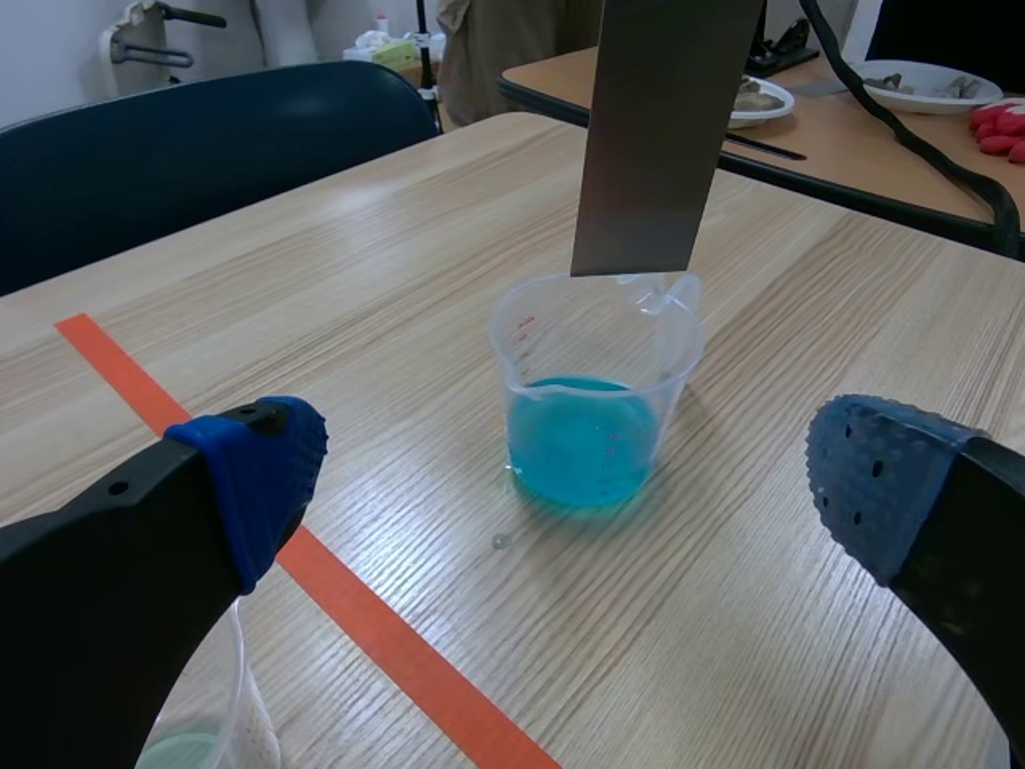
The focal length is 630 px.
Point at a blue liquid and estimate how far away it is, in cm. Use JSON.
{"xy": [582, 452], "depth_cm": 27.7}
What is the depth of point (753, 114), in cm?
66.7
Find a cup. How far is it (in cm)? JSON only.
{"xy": [599, 353], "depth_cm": 33.8}
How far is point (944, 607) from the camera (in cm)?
8.1
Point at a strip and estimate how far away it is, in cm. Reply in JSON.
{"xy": [454, 704], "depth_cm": 23.9}
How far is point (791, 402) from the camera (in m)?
0.369
